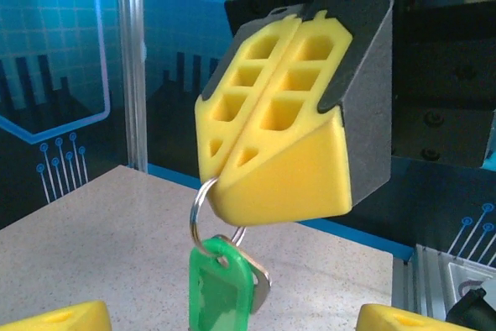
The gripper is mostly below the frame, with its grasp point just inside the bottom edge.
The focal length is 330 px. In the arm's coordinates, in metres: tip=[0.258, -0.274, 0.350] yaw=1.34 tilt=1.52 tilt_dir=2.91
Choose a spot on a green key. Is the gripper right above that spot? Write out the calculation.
Green key: at (221, 287)
Going straight down, the gripper lands: below the image
Offset right in the image ≈ -0.003 m
Offset up in the image ≈ 0.020 m
Image right, in the arm's axes = (cos(yaw), sin(yaw)) = (cos(1.34), sin(1.34)) = (0.229, 0.973)
Image up, in the arm's axes = (-sin(yaw), cos(yaw)) = (-0.973, 0.229)
Move = offset right × image right + offset up × image up = -0.003 × (0.229, 0.973) + 0.020 × (-0.973, 0.229) = (-0.020, 0.002) m
Goal = tip + move = (0.258, -0.274) + (-0.020, 0.002) = (0.238, -0.272) m
Length of the move = √((-0.020)² + 0.002²) = 0.02010 m
Lined up (within 0.02 m)? 0.02010 ≥ 0.02, so no
